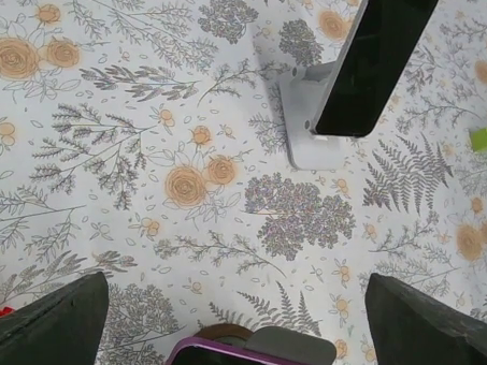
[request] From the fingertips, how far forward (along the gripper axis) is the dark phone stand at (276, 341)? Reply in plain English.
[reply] 5.9 centimeters.
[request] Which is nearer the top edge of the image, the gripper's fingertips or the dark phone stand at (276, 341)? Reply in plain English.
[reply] The gripper's fingertips are nearer the top of the image than the dark phone stand at (276, 341).
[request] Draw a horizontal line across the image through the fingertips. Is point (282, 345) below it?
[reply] Yes.
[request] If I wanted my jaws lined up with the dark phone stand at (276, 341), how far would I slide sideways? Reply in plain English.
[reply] Probably 2.5 centimeters to the right.
